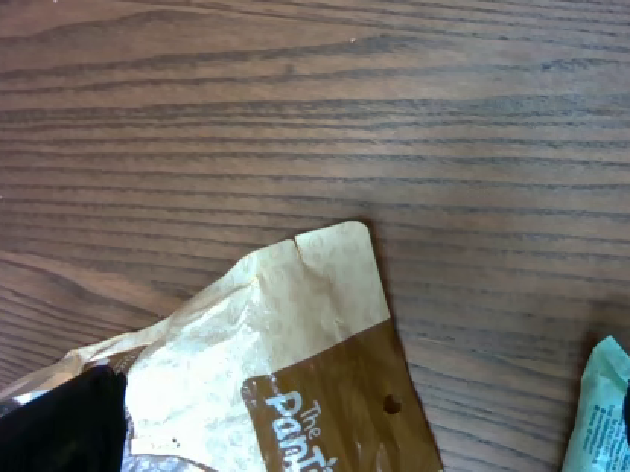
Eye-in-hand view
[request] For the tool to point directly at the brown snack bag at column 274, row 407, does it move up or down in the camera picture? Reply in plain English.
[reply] In the wrist camera frame, the gripper points at the brown snack bag by going down.
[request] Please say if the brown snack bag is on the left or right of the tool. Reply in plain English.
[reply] To reach the brown snack bag, the hand has to go left.
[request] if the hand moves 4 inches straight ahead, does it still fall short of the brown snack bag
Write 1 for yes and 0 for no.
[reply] 0
